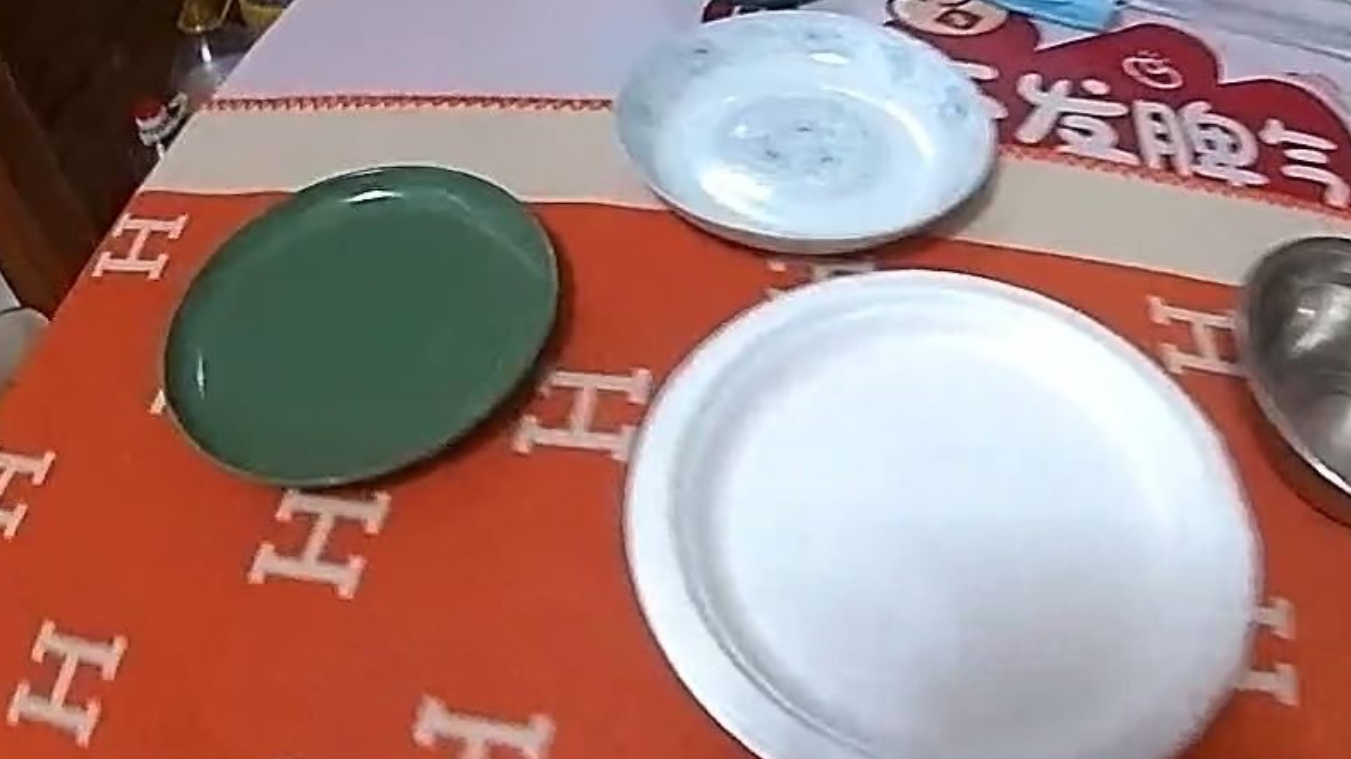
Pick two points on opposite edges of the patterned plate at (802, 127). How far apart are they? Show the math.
Physical size ≈ 17.9 cm
Opposite edges: (617, 133), (998, 133)
Size in the image = 998 - 617 = 381 px
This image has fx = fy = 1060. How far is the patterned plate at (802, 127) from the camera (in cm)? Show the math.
Depth = focal length * physical size / size in the image = 1060 * 17.9 / 381 = 49.8 cm
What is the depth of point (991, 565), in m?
0.38
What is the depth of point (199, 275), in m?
0.42
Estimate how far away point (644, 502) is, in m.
0.37
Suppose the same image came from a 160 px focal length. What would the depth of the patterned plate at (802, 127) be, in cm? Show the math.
Depth = focal length * physical size / size in the image = 160 * 17.9 / 381 = 7.5 cm
